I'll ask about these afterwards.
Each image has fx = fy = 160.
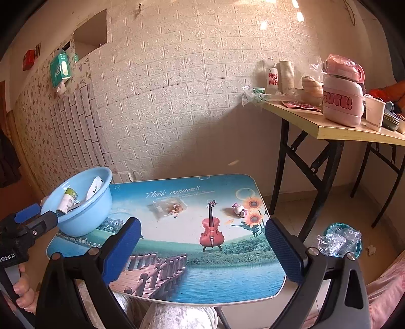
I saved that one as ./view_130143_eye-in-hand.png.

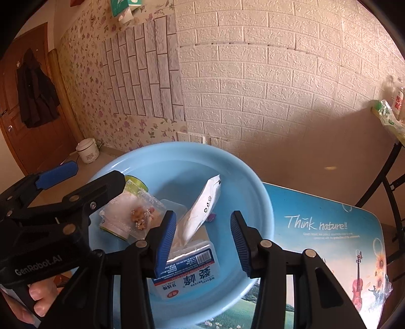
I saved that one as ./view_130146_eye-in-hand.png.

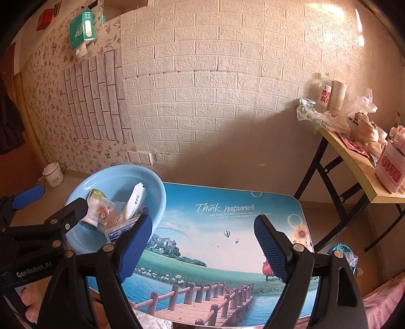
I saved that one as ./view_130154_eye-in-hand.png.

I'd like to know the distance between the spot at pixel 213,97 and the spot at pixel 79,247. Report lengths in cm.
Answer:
72.9 cm
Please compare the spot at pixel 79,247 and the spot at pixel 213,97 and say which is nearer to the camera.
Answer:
the spot at pixel 79,247
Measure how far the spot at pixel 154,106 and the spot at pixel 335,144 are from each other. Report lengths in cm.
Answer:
79.8 cm
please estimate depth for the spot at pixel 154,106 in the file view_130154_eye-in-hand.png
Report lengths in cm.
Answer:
72.4 cm
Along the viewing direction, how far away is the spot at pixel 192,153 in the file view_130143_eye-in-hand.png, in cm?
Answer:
88.3 cm
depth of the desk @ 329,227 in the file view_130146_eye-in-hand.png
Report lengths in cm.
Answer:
20.5 cm
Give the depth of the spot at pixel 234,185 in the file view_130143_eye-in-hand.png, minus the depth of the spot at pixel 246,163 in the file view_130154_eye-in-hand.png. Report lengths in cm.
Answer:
-44.8 cm
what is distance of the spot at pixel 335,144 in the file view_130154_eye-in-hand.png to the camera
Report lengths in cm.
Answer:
33.2 cm
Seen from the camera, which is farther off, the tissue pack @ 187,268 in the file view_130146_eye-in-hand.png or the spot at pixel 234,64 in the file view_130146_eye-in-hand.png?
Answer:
the spot at pixel 234,64 in the file view_130146_eye-in-hand.png
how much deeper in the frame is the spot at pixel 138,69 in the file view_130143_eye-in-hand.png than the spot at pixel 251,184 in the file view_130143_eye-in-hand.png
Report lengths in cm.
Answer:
22.2 cm
